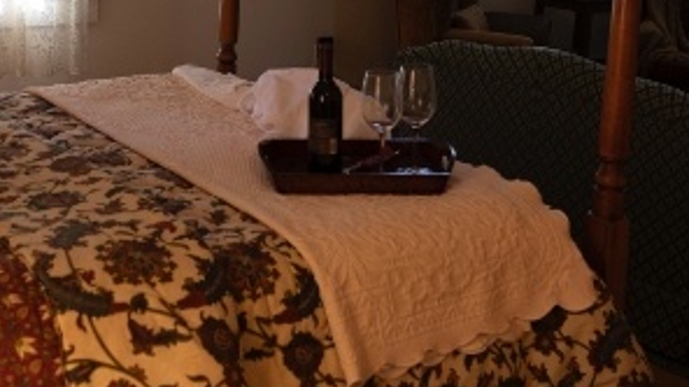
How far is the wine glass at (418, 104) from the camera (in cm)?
242.2
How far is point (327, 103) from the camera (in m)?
2.40
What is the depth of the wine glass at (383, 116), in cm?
241.6
